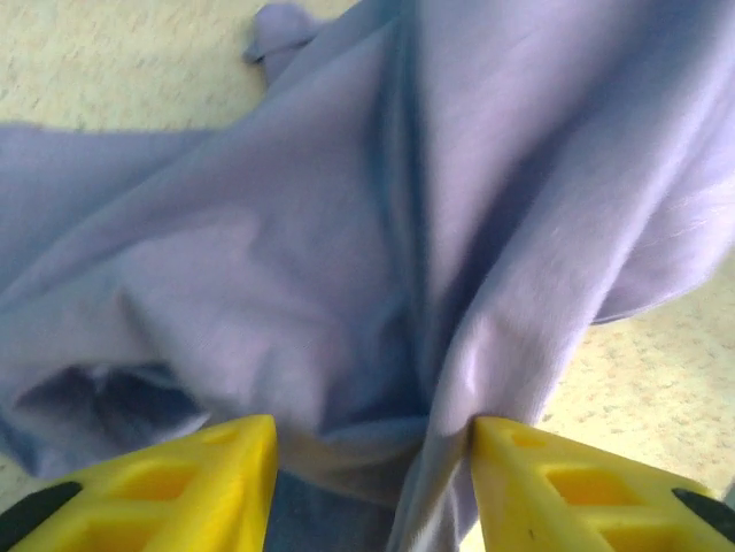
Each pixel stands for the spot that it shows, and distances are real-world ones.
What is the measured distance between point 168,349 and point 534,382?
3.54 inches

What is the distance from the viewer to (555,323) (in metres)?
0.085

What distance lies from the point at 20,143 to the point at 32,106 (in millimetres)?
26

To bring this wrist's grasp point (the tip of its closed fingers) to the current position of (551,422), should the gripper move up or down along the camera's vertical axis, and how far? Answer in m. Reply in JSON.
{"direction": "down", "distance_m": 0.049}

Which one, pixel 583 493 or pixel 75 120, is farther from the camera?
pixel 75 120

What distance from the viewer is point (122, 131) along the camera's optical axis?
0.243m

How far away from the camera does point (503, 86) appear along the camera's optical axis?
9.3cm

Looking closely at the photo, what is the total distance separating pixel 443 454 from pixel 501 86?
0.250 ft

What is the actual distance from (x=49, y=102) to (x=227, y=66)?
108 mm

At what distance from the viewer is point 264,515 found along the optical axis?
88mm

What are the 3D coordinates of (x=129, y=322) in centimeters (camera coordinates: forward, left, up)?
(12.6, 6.8, -1.3)

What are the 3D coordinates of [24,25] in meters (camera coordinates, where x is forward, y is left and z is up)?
(0.253, 0.195, 0.142)

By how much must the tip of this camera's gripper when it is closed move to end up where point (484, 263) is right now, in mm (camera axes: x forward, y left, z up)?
(4, -24, 37)

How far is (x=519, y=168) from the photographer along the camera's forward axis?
0.094 meters

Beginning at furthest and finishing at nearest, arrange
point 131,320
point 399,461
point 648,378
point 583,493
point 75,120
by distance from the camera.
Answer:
point 648,378 → point 75,120 → point 131,320 → point 399,461 → point 583,493

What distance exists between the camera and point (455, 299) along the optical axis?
9.9 centimetres

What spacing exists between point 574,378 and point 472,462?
209 millimetres

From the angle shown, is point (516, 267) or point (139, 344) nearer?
point (516, 267)

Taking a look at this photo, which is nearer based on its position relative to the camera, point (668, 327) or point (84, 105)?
point (84, 105)

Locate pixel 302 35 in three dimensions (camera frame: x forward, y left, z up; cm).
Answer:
(30.0, 4.4, 16.2)

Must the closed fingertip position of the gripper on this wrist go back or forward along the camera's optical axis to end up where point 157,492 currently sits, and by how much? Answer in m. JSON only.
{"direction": "back", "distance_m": 0.020}

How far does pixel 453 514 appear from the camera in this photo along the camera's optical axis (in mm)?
98

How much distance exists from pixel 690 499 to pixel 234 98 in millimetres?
296

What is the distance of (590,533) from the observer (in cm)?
5.5

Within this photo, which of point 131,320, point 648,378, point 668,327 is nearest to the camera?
point 131,320

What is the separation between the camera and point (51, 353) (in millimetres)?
138

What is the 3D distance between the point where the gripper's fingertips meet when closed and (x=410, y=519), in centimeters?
2.1
